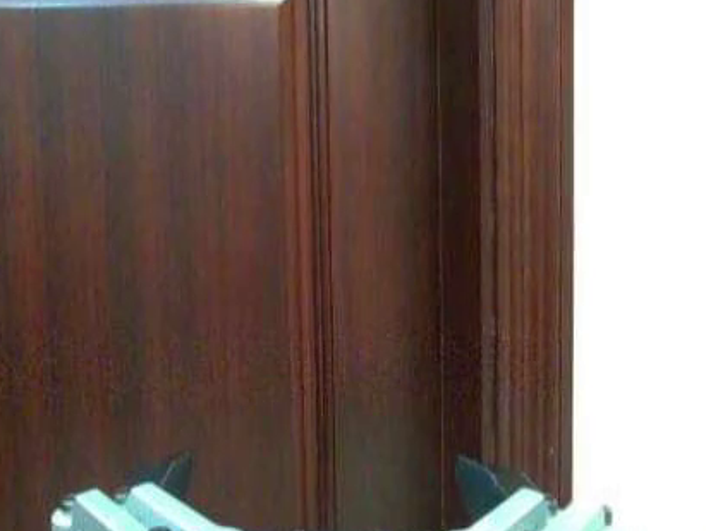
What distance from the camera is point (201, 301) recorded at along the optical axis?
0.54m

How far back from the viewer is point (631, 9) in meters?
0.51

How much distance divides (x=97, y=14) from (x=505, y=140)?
15.02 inches

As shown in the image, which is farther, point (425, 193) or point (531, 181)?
point (425, 193)

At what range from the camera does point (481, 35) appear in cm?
49.2

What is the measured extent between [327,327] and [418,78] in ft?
0.69

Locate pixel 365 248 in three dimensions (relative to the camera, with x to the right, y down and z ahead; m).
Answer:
(0.011, -0.014, 0.572)

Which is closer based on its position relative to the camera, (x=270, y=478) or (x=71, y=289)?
(x=71, y=289)

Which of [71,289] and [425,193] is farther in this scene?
[425,193]

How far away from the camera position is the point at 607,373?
52.0 centimetres

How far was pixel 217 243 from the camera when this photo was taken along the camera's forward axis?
21.37 inches

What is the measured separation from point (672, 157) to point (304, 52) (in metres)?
0.34

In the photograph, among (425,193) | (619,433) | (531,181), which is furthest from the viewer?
(425,193)

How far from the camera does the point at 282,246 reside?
0.56 m

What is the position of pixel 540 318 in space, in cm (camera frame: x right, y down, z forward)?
(15.7, 3.4, 49.0)

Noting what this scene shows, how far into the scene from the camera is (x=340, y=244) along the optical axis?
566mm

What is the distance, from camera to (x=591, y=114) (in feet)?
1.67

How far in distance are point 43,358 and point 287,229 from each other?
0.837ft

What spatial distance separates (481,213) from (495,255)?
0.03m

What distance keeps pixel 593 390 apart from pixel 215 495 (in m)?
0.36

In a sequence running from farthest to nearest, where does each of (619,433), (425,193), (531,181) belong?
1. (425,193)
2. (619,433)
3. (531,181)

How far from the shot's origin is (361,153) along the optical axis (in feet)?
1.86

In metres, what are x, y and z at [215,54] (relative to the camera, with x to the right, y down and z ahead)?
(-0.133, -0.154, 0.535)
